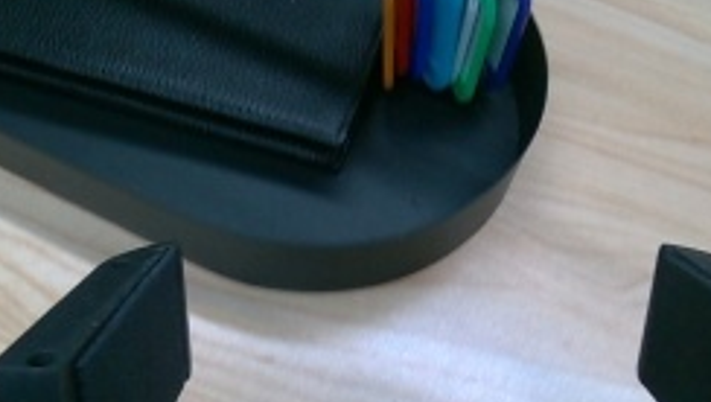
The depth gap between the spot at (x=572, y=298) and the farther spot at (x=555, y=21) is 7.5 centimeters.
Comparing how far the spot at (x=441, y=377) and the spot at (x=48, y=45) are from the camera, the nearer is the spot at (x=441, y=377).
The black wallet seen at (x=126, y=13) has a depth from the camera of 22.4 centimeters.
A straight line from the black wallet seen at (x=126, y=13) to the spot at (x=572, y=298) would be 17.7 centimeters long.
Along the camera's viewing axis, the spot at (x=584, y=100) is 24.8 centimeters out.
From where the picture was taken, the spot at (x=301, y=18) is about 23.0 centimeters away.
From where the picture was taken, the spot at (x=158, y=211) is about 17.7 centimeters away.
